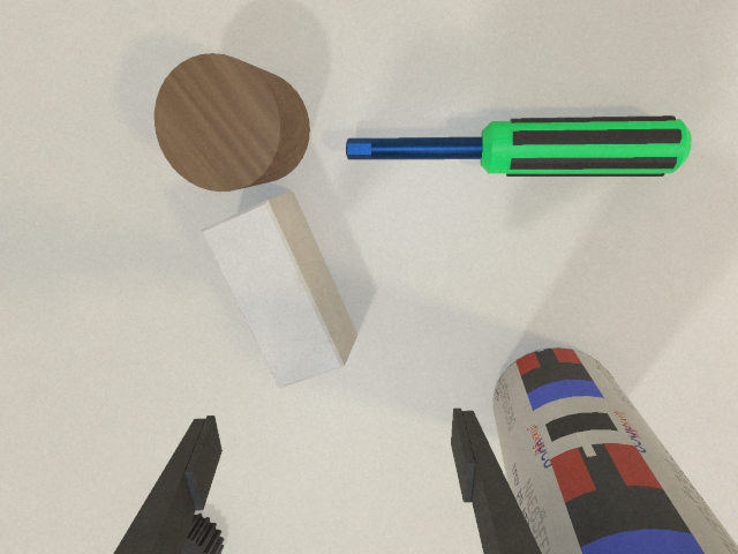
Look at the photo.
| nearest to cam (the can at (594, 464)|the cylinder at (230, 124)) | The can |
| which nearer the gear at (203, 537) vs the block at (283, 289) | The block |
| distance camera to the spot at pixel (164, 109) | 6.8 inches |
